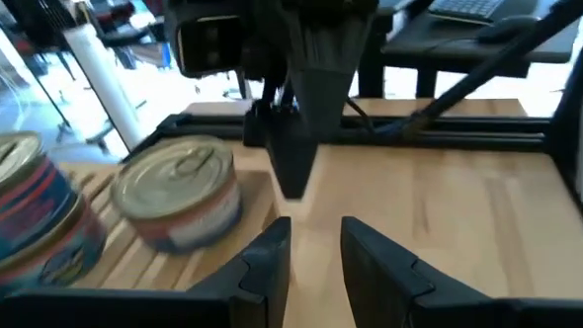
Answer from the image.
In the photo, does the salmon can at (20, 195) appear to the left of the hand? Return a boolean.
true
Along the gripper's pointing direction, how far is the fingertip plane from the salmon can at (20, 195) in inches? Digits only.
2
my fingertips and the tin at (57, 259), less than 10 inches apart? Return a boolean.
true
